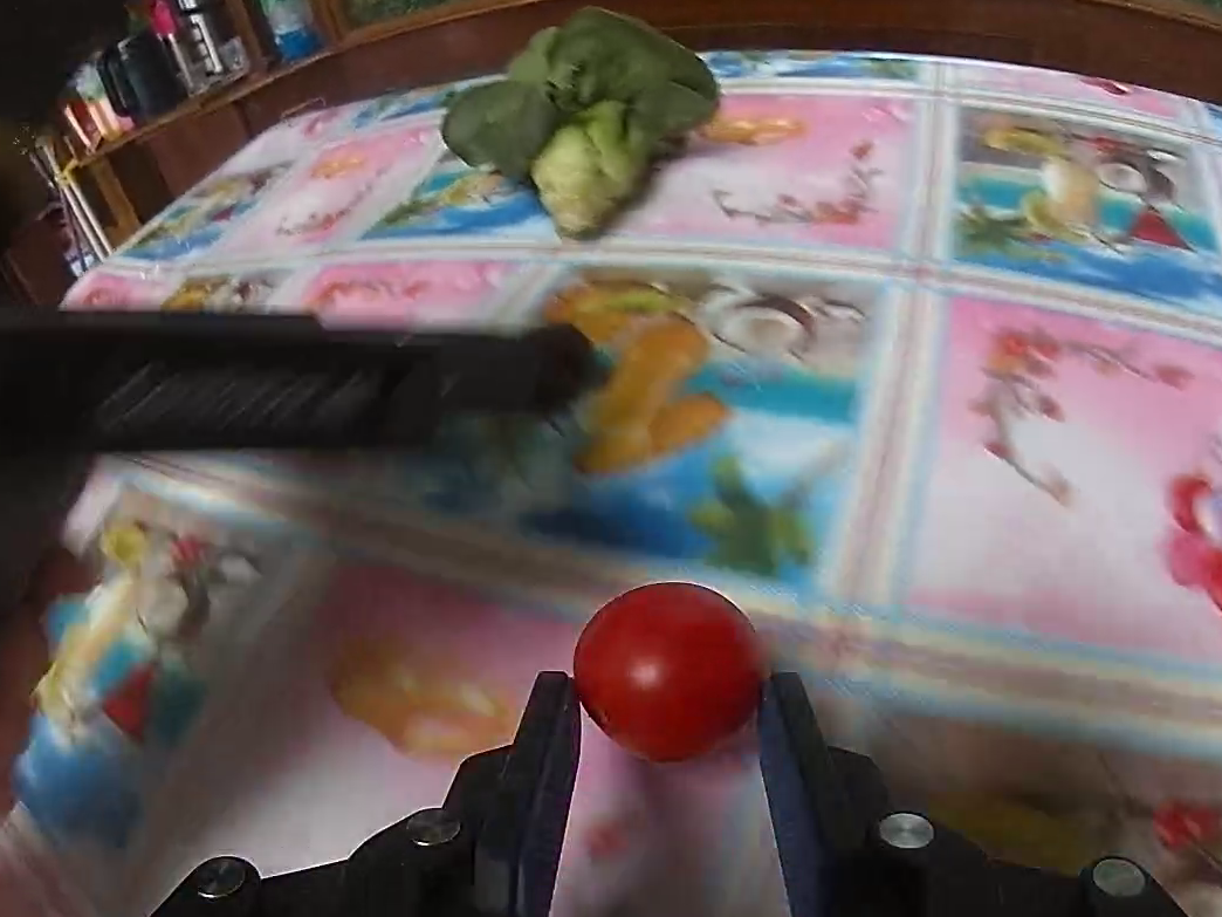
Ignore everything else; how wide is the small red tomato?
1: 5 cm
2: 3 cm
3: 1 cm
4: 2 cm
2

